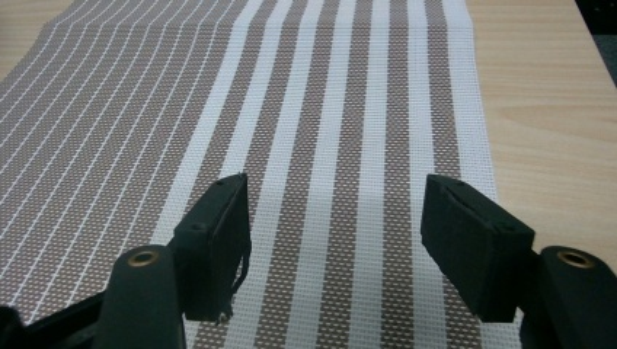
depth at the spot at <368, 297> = 4.7 inches.
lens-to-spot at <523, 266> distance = 2.6 inches.
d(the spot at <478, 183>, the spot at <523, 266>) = 3.2 inches.
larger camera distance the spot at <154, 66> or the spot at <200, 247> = The spot at <154, 66>.
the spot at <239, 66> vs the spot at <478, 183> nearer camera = The spot at <478, 183>.
